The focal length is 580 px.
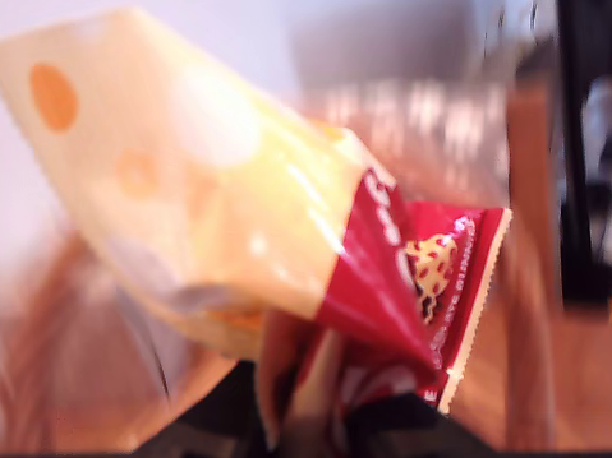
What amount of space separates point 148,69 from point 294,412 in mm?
58

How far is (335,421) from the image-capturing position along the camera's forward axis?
0.310 feet

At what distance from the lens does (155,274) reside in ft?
0.291

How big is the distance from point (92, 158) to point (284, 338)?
41 mm

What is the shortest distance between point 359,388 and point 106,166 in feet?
0.175

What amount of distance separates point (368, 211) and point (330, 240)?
10mm

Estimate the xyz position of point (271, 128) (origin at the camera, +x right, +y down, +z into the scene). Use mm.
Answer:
(-6, -16, 93)

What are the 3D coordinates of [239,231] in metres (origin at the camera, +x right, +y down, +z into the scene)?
(-0.010, 0.000, 0.087)

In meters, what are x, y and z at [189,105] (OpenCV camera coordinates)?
(-0.018, -0.019, 0.088)

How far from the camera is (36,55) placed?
0.085m

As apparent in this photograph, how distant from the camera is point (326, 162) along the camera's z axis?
0.316 ft

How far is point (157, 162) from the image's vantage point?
8.7 centimetres

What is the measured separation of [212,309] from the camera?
93 millimetres

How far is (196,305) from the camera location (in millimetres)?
92

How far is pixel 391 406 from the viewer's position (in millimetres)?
92

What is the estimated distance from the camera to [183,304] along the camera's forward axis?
9.2 cm
